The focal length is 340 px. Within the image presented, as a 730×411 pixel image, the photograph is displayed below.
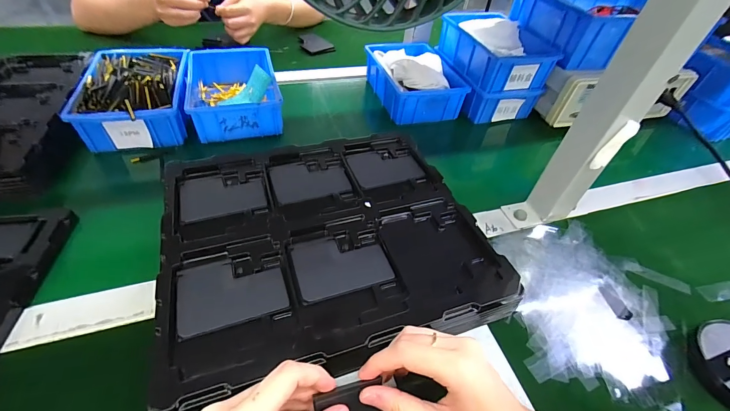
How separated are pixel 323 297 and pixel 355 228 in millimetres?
87

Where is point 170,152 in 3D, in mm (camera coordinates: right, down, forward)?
(-286, -79, 495)

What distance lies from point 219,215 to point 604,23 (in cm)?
63.1

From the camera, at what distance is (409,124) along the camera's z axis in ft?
1.971

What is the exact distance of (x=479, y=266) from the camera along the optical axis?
0.341 meters

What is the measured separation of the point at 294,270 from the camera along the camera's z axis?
32.1 centimetres

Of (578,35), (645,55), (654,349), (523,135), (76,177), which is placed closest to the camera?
(645,55)

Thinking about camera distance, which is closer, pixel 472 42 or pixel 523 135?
pixel 472 42

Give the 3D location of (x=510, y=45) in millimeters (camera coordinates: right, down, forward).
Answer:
(264, -289, 609)

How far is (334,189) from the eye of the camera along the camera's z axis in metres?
0.412

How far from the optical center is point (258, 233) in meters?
0.349

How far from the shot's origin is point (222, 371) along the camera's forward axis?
0.250 meters

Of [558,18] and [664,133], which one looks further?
[664,133]

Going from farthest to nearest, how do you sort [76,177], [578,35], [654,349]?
[578,35]
[76,177]
[654,349]

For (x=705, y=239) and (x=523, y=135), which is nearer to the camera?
(x=705, y=239)

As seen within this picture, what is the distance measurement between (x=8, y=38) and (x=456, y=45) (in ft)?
3.059

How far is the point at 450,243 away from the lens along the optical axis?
0.367 m

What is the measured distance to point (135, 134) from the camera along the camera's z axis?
1.570ft

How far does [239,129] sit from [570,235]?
1.615 ft

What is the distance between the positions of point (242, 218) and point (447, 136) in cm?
43.7

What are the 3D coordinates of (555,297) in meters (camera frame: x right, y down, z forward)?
(0.211, 0.102, 0.372)

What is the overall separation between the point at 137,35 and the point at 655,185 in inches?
42.10

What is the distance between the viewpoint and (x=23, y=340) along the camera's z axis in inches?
11.88
